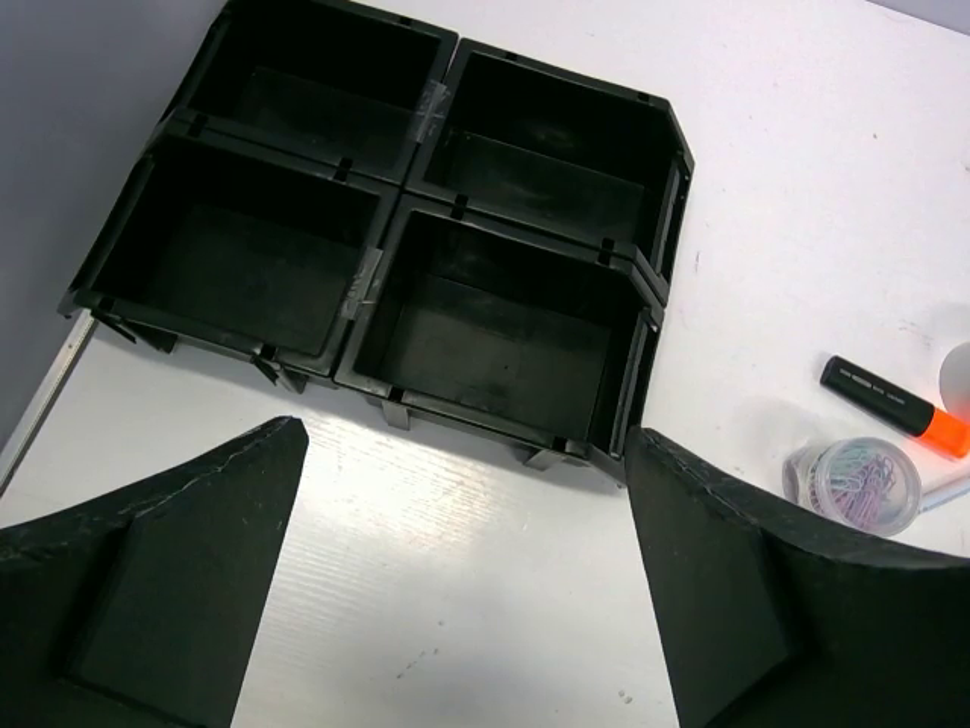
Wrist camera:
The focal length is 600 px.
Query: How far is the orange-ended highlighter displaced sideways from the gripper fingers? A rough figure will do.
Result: 31 cm to the right.
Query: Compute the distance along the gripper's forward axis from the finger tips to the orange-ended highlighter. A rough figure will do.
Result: Around 15 cm.
